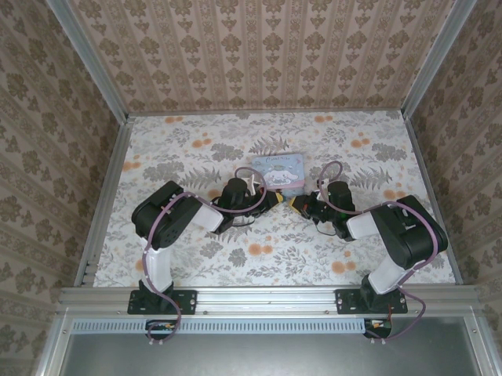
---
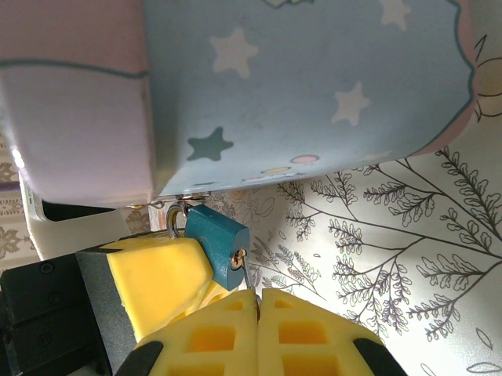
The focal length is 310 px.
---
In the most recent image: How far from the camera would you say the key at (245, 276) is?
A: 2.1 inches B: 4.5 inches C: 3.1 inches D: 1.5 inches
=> B
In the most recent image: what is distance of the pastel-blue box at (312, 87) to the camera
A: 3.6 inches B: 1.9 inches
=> B
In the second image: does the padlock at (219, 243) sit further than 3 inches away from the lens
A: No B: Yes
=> B
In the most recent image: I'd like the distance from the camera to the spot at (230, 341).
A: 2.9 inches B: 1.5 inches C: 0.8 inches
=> A
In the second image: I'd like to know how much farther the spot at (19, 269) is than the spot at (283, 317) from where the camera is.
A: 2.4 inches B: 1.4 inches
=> A
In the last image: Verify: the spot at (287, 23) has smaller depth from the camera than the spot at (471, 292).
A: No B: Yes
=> B
